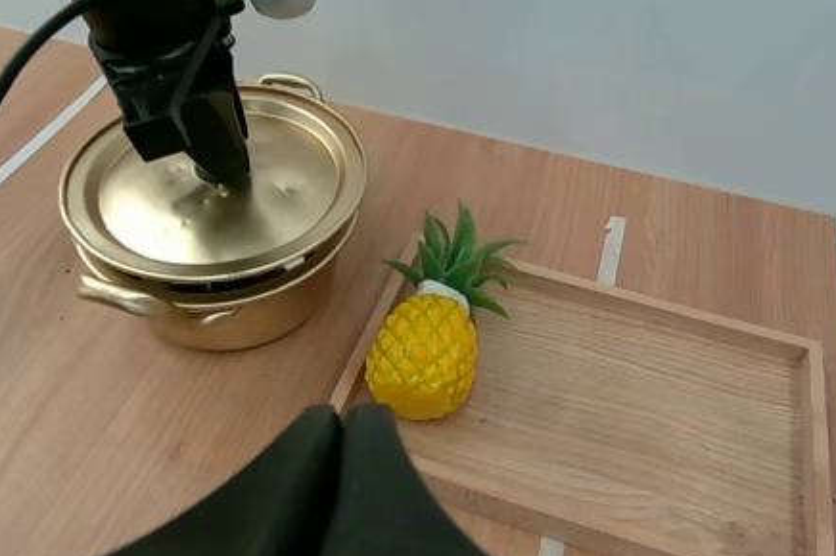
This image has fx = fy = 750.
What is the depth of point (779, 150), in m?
0.53
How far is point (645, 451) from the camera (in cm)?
40.3
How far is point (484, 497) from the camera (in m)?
0.37
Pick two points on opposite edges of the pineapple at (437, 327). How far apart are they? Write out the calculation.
Actual span ≈ 12.6 cm
Edges: (418, 418), (465, 205)
Apparent span = √((465 - 418)² + (418 - 205)²) = 218 px
